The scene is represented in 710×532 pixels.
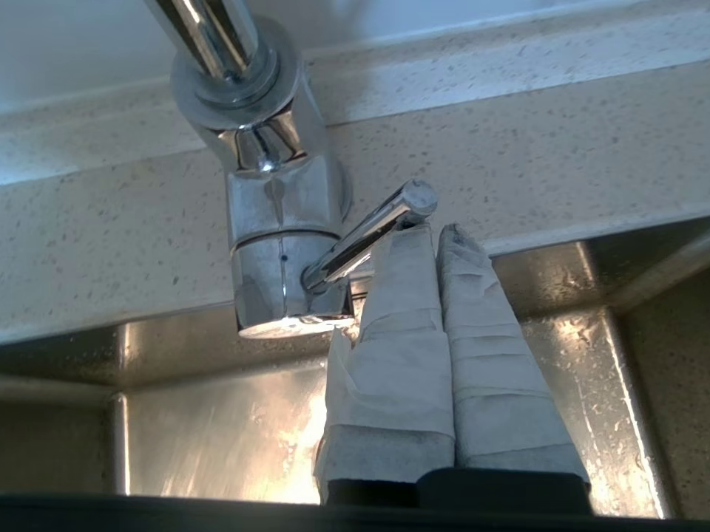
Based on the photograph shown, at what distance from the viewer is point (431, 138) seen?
0.902 feet

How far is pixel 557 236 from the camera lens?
0.253 meters

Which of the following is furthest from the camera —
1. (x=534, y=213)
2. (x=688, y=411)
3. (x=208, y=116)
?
(x=688, y=411)

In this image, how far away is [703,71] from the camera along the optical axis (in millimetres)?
268

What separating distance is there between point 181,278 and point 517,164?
0.198 meters

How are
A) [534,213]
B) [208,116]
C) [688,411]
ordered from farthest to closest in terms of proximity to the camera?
1. [688,411]
2. [534,213]
3. [208,116]

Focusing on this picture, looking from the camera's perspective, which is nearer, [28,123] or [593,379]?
[28,123]

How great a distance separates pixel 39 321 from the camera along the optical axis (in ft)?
0.892

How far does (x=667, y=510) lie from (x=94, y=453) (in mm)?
507

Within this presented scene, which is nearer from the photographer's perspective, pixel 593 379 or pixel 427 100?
pixel 427 100

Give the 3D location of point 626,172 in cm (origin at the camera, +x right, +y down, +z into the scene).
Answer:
(15.1, -5.2, 25.6)

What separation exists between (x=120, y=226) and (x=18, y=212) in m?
0.064

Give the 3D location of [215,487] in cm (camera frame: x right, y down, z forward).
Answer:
(-12.8, 20.4, 44.5)

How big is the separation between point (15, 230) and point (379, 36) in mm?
236

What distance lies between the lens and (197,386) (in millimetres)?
471

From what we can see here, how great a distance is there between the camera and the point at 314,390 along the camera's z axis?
0.461 m

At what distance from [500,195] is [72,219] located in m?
0.245

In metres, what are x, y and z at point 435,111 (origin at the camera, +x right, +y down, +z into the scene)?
(0.048, -0.092, 0.280)

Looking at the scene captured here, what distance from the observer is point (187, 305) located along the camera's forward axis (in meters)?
0.267

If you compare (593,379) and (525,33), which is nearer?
(525,33)

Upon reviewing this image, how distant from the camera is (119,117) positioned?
28.2 cm

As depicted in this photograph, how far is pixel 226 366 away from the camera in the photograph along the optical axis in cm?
44.5

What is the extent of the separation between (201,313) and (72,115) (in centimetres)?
13.6
